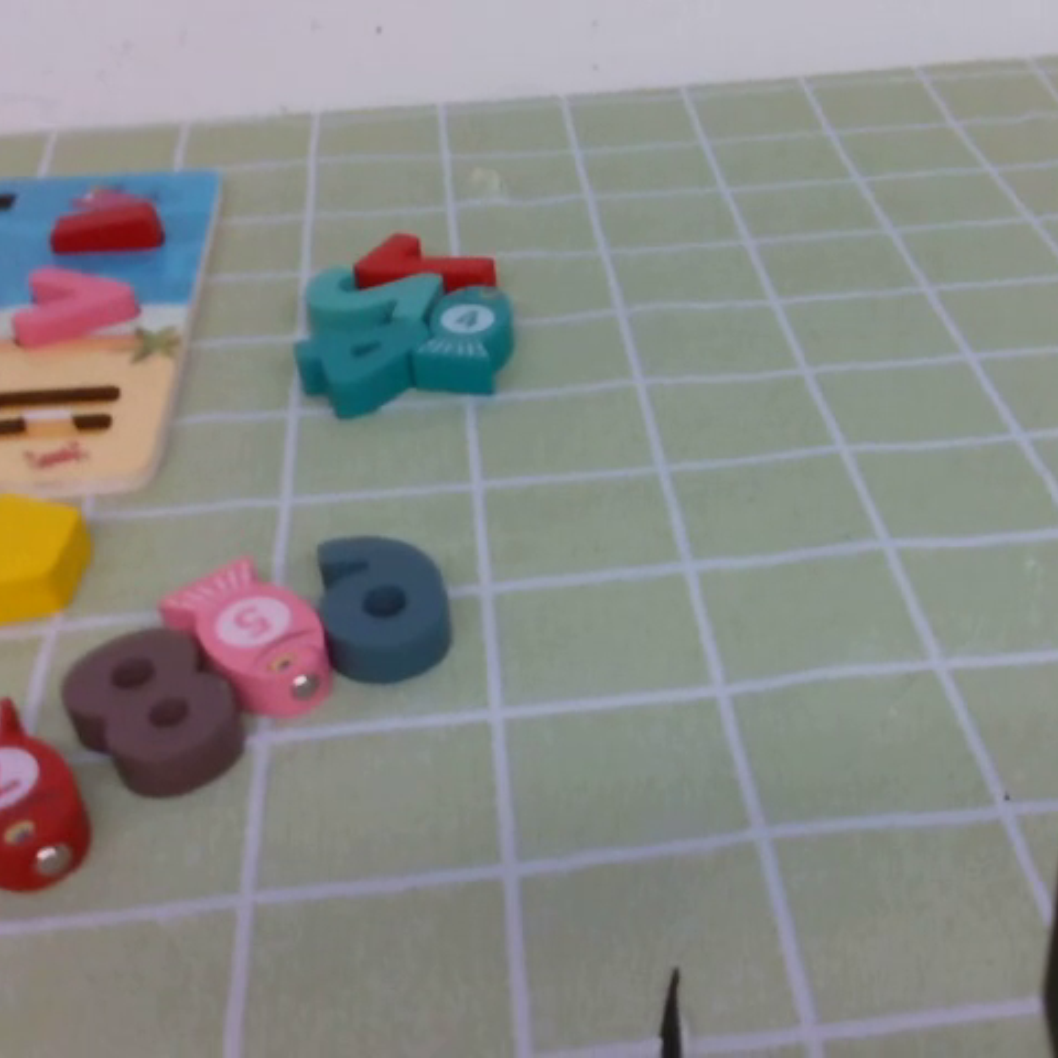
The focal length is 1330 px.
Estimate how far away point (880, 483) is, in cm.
36.5
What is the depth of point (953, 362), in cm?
41.2
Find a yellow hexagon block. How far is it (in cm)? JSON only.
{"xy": [7, 560], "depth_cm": 31.4}
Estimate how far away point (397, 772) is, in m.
0.286
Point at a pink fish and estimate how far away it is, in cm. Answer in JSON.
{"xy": [258, 633], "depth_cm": 30.0}
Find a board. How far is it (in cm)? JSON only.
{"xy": [67, 417], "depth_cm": 37.5}
